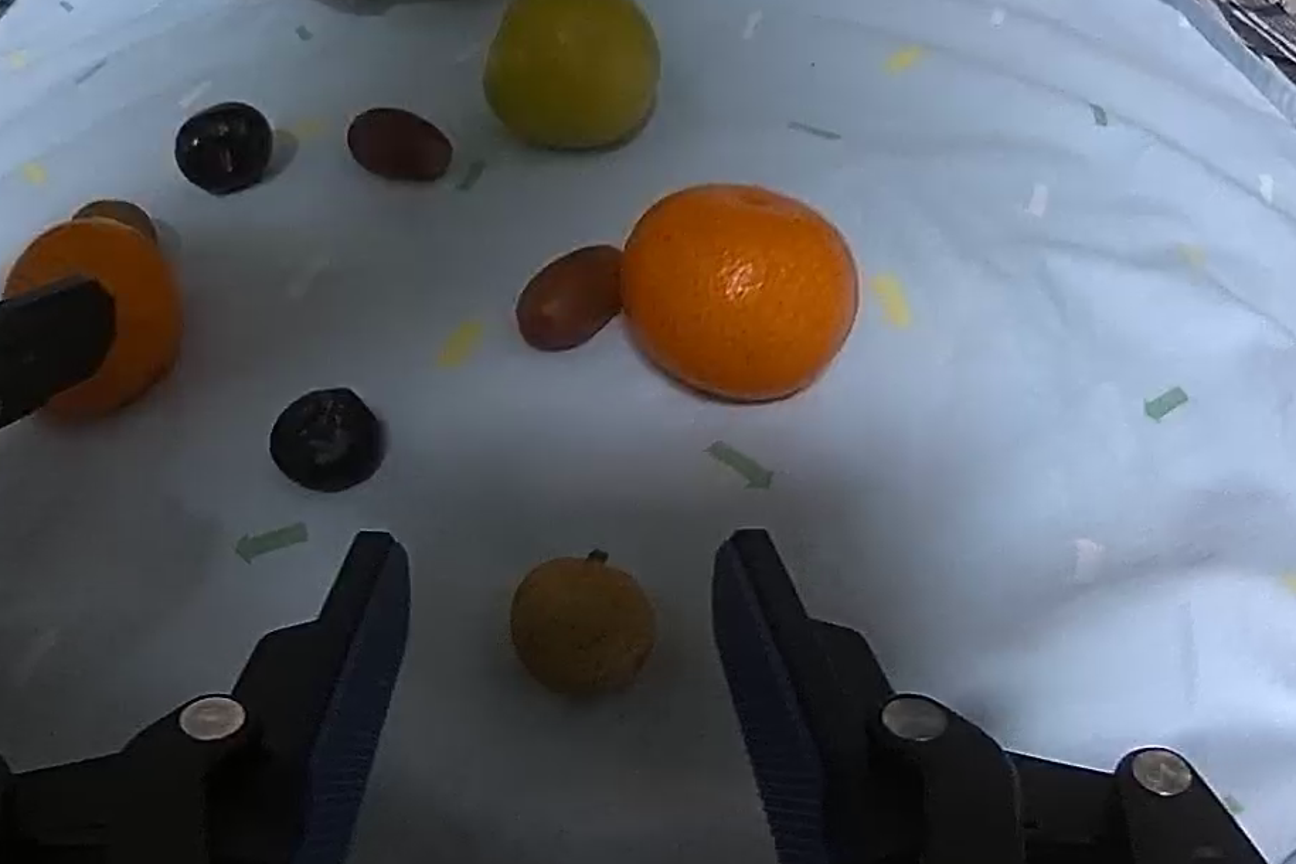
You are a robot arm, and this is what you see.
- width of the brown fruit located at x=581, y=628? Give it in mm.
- 23 millimeters
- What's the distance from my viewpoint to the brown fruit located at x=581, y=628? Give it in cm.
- 12.5 centimeters
